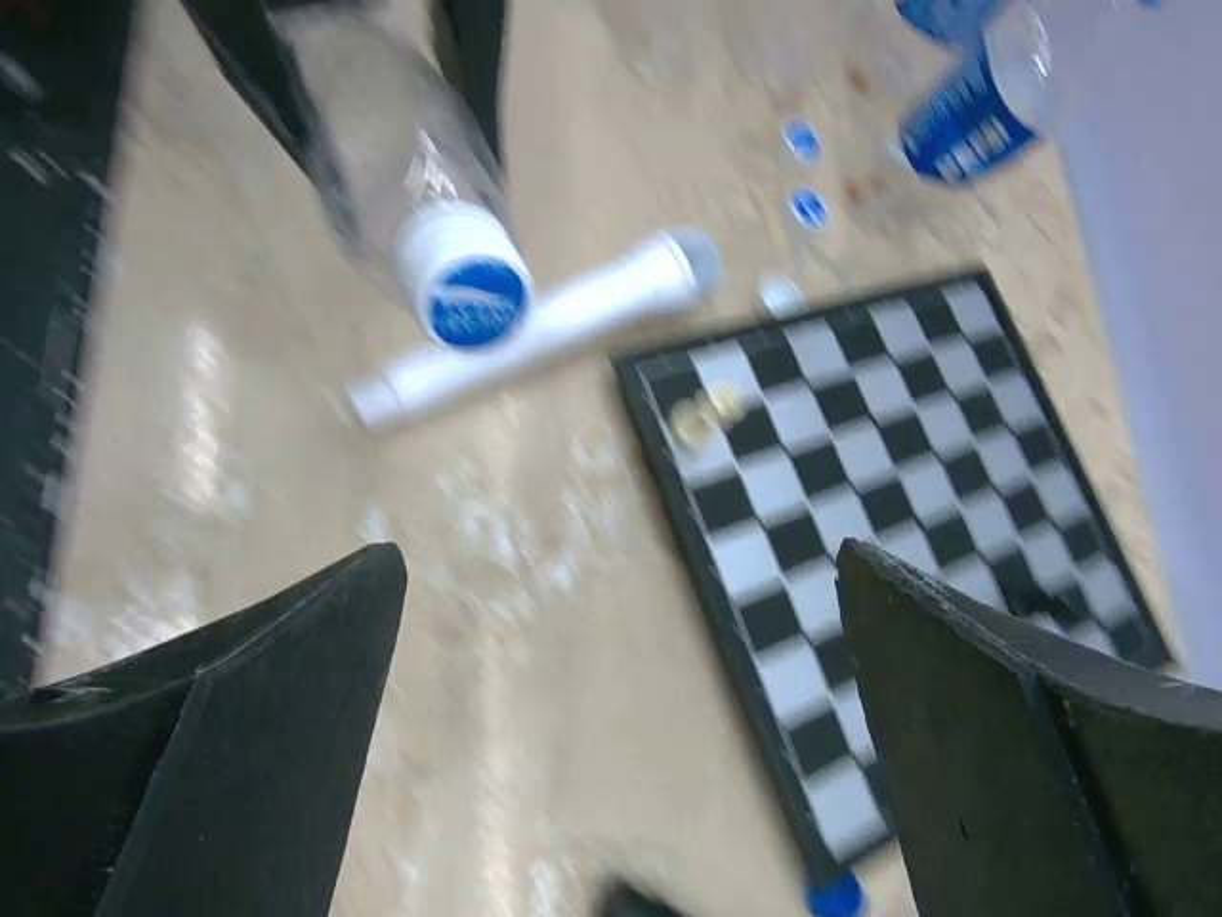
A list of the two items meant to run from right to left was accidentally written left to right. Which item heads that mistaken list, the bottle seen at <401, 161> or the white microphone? the bottle
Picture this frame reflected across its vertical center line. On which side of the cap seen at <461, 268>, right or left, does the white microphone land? left
